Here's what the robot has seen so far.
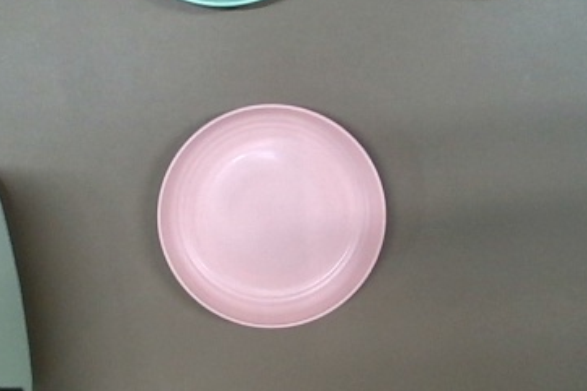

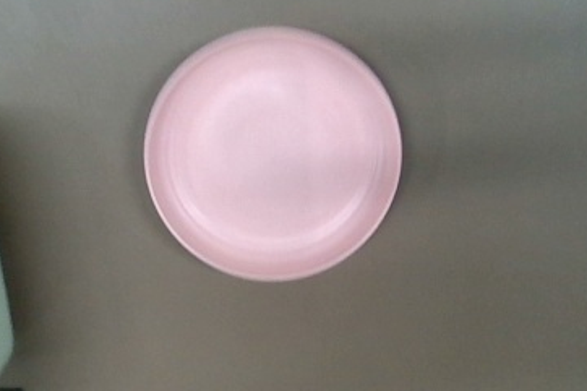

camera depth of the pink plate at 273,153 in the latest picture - 504 mm
